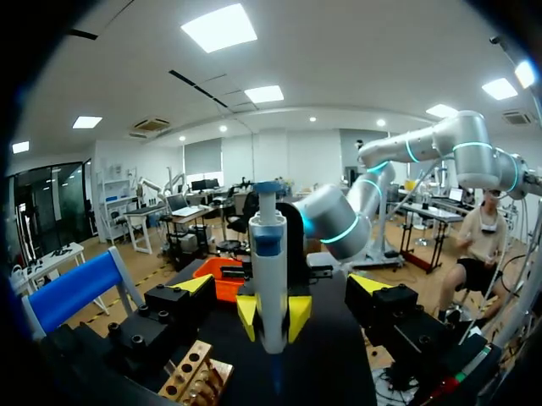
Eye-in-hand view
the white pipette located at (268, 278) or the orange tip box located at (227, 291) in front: the white pipette
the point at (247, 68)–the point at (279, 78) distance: 0.54 m
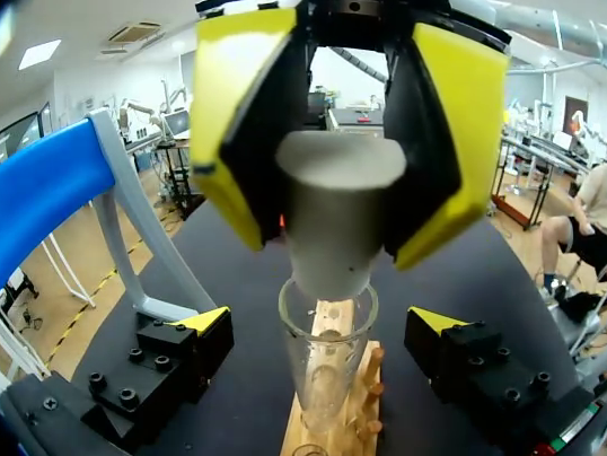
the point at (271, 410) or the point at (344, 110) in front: the point at (271, 410)
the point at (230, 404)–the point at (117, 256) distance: 0.21 m
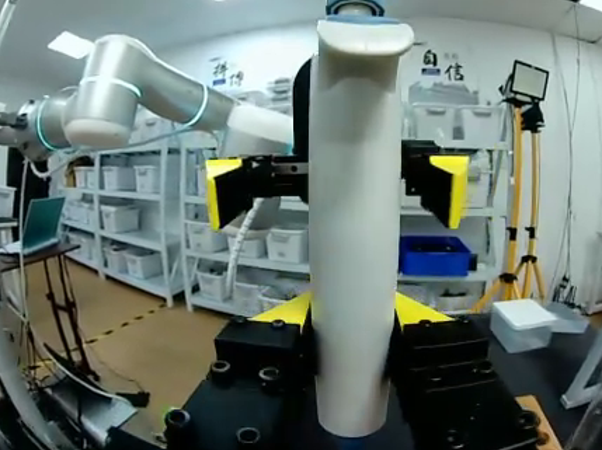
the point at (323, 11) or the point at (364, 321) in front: the point at (364, 321)
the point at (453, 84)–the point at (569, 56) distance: 1.34 m
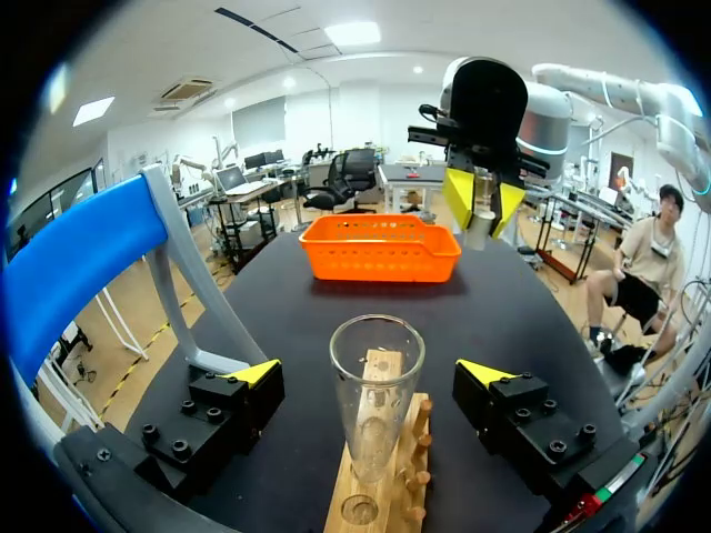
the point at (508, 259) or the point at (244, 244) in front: the point at (508, 259)
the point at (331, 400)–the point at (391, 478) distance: 0.12 m
